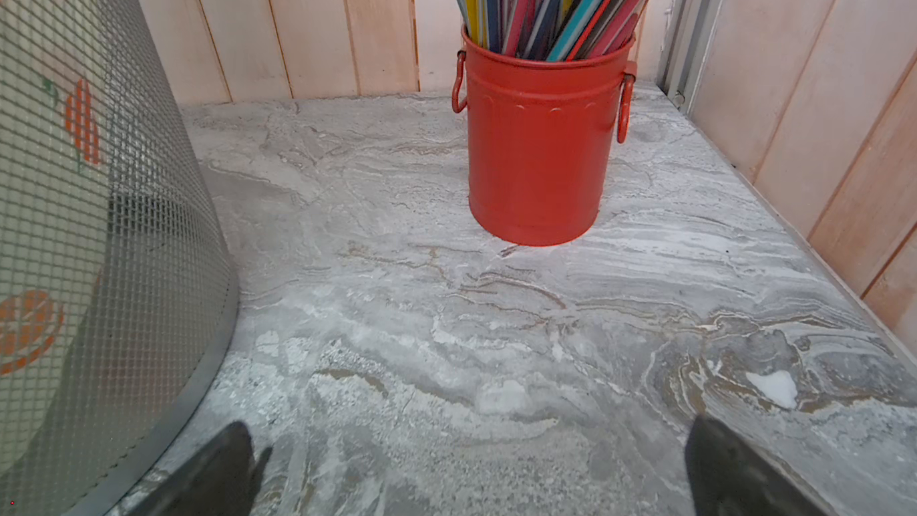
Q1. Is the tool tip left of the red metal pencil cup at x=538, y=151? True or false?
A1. true

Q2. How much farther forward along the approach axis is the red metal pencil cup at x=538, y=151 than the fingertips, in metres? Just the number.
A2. 0.171

